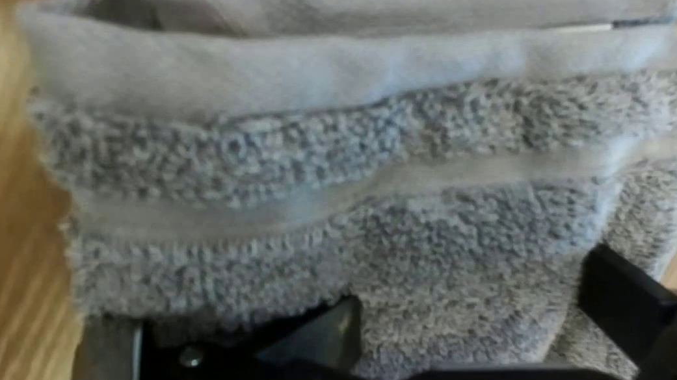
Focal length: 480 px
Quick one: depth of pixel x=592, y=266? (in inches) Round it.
5 inches

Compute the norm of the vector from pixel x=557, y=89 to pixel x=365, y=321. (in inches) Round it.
3 inches

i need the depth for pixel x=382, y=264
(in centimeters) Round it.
12 centimeters

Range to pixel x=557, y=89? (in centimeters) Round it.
11 centimeters

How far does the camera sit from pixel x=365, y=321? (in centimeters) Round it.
13 centimeters

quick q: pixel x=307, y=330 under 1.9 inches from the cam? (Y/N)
N

